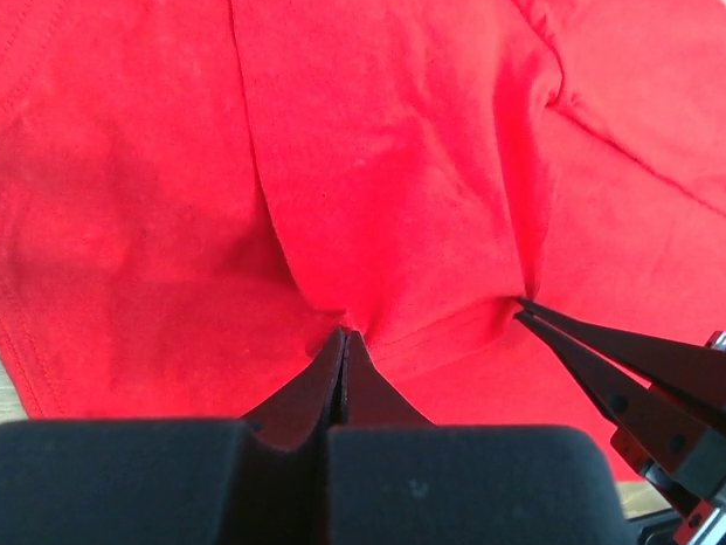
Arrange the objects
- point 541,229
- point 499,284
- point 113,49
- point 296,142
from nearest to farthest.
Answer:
point 113,49
point 296,142
point 499,284
point 541,229

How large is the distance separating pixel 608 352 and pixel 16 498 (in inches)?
8.64

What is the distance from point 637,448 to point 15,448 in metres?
0.235

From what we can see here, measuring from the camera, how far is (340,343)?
126mm

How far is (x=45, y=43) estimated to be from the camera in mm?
149

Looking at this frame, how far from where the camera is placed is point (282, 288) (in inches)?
8.31

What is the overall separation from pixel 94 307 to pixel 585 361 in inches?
8.36

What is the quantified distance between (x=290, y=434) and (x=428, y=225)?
0.507 feet

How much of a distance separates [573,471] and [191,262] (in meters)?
0.181

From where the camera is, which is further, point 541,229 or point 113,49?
point 541,229

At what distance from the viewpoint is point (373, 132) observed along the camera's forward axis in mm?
206

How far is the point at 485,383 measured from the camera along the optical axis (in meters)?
0.297

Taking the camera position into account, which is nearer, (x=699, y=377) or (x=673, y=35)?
(x=699, y=377)

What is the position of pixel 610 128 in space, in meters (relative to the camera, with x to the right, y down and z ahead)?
(0.152, -0.088, 0.279)

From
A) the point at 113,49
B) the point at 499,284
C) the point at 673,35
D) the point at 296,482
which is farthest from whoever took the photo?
the point at 673,35

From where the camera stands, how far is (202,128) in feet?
0.580

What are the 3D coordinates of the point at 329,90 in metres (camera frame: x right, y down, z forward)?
(-0.014, -0.076, 0.193)

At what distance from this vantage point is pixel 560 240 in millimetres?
289

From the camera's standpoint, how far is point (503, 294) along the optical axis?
240 millimetres

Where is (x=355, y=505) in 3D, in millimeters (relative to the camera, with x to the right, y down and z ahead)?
(0, 15, 29)

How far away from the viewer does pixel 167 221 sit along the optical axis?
180mm

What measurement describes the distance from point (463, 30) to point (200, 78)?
12.2 cm

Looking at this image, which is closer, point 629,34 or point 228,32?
point 228,32
